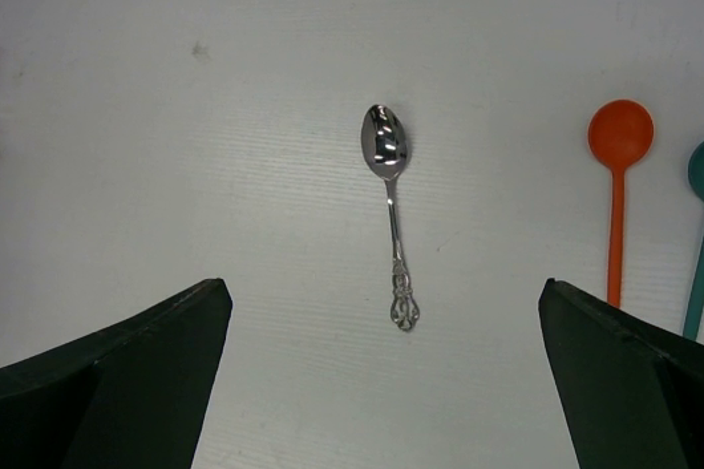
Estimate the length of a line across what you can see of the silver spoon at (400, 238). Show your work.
True size ~ 15.9 cm
Opposite edges: (377, 104), (415, 323)
Size in the image = sqrt((415 - 377)**2 + (323 - 104)**2) = 222 px
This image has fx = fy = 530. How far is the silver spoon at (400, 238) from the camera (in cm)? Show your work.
Depth = focal length * true size / size in the image = 530 * 15.9 / 222 = 38.0 cm
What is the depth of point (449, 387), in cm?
35.6
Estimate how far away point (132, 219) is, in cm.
43.8
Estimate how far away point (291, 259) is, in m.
0.40
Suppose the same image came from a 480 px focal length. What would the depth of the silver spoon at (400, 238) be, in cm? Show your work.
Depth = focal length * true size / size in the image = 480 * 15.9 / 222 = 34.4 cm
